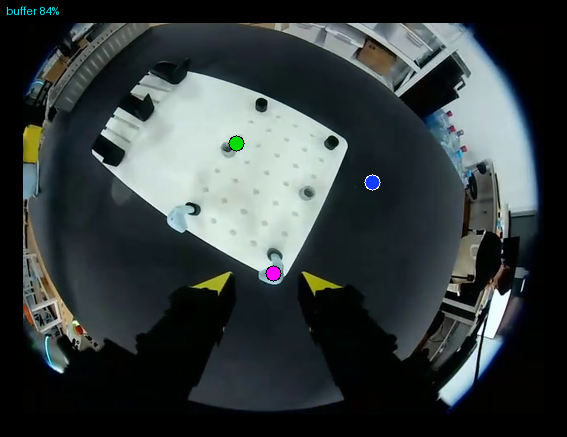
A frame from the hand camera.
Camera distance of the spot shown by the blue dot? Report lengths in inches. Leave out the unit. 6.8
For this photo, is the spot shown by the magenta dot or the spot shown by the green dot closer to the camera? spot shown by the magenta dot
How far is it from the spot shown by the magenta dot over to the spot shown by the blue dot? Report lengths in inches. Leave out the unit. 5.9
